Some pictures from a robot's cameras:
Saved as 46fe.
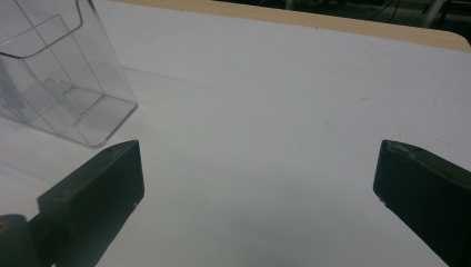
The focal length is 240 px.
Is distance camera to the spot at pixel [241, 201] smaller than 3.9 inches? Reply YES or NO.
NO

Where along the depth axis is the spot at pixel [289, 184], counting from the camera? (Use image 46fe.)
7.0 inches

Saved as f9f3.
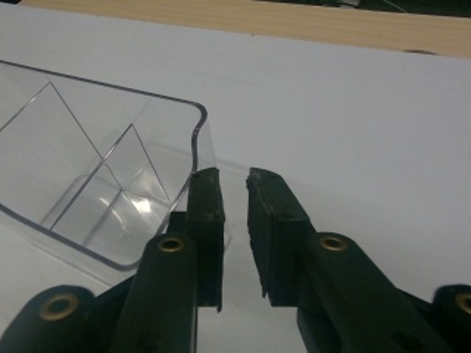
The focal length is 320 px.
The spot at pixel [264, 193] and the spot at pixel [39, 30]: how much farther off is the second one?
10.7 inches

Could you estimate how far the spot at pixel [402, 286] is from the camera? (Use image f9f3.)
6.7 inches

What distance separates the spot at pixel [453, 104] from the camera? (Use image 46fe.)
8.7 inches

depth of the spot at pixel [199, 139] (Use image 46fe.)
8.1 inches

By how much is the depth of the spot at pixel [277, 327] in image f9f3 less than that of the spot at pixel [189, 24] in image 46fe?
7.1 inches

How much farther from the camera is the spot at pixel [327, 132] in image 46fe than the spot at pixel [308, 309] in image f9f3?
5.3 inches

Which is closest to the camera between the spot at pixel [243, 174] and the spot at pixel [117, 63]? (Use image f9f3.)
the spot at pixel [243, 174]

